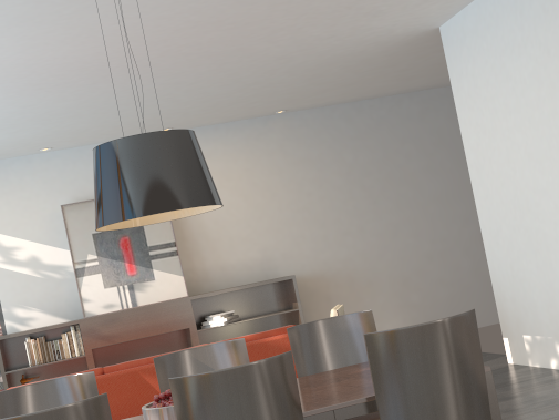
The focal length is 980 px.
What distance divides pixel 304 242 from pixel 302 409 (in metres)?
8.30

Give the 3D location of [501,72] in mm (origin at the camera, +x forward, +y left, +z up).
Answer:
(7978, -1814, 1117)

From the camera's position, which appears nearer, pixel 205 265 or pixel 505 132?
pixel 505 132

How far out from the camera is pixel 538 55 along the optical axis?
24.1ft

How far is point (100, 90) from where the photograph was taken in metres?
8.88

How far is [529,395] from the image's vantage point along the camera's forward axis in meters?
7.05

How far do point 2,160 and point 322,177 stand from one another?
3.81 meters

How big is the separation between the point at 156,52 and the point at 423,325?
4.78 meters

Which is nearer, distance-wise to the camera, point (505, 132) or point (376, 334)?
point (376, 334)

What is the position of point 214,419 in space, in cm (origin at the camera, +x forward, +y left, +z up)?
(354, 24, -76)

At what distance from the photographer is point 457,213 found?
1261 centimetres

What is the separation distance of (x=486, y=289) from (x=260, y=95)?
4.11 metres

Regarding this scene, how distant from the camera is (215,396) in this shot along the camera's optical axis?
353cm

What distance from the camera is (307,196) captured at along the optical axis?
1223cm

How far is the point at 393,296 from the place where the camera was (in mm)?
12329

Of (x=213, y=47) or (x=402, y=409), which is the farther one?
(x=213, y=47)

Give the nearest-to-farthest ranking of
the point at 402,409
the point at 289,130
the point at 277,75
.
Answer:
the point at 402,409
the point at 277,75
the point at 289,130

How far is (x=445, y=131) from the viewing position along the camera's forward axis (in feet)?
41.6

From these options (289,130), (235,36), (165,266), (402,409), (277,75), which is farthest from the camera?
(289,130)

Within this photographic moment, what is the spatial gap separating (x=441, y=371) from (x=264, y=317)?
301 inches

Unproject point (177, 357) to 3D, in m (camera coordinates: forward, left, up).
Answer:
(5.05, 0.52, -0.76)

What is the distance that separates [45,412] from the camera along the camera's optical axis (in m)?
3.39

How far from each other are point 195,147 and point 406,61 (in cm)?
651
